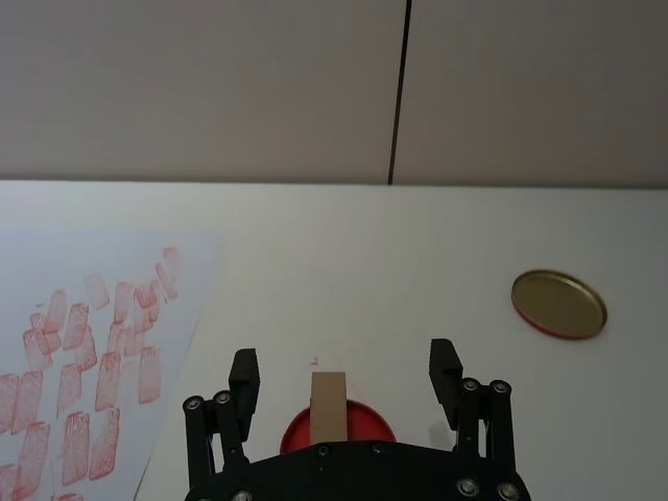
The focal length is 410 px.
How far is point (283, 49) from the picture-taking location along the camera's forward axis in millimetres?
334

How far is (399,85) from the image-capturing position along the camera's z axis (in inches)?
13.92

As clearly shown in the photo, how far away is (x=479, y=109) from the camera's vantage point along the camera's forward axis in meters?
0.364

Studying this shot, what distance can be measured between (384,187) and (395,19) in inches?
5.34

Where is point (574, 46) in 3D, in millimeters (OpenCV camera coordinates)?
(194, -164, 326)

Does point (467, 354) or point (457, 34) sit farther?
point (457, 34)

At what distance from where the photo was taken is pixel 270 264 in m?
0.310

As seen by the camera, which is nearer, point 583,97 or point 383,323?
point 383,323

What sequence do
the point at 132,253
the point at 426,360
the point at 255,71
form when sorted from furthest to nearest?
the point at 255,71 > the point at 132,253 > the point at 426,360

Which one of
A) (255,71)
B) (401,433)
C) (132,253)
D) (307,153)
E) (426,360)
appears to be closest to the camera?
(401,433)

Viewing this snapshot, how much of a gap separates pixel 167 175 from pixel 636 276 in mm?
425

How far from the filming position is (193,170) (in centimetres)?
41.4

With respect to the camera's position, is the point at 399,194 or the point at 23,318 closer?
the point at 23,318

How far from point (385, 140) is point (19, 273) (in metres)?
0.317

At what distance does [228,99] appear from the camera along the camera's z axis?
1.196ft

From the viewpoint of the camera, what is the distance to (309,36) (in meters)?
0.327

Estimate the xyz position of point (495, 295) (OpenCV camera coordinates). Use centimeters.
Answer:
(11.7, 3.2, 29.4)

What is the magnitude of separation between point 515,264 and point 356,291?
0.415 ft

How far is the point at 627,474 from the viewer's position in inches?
8.39

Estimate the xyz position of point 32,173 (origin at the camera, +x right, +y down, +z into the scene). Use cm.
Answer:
(-30.9, -8.0, 42.0)

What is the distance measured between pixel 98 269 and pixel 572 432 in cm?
32.9

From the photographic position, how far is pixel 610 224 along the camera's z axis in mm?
348

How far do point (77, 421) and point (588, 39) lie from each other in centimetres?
44.2
